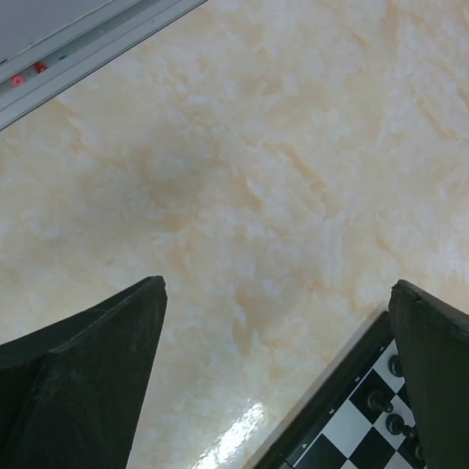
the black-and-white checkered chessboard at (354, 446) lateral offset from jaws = Right by 63 millimeters
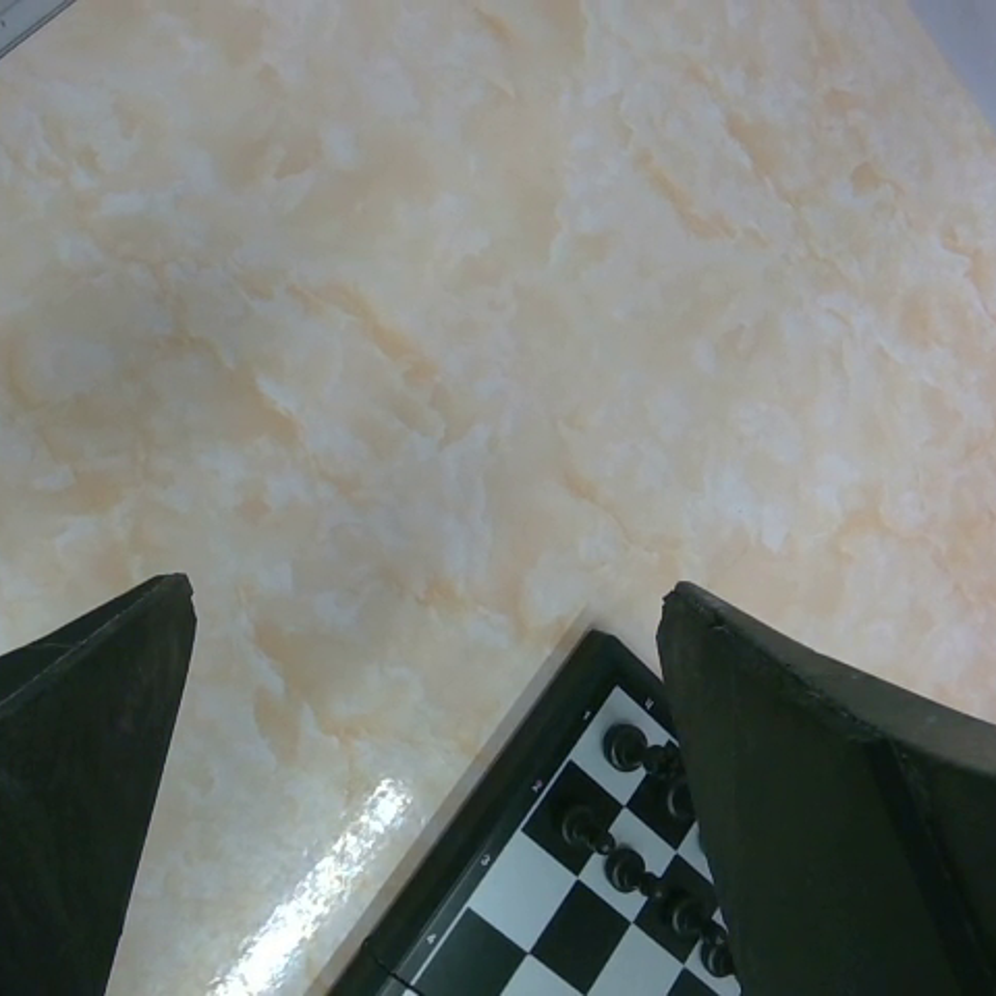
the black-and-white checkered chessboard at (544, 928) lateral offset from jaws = Right by 46 millimeters
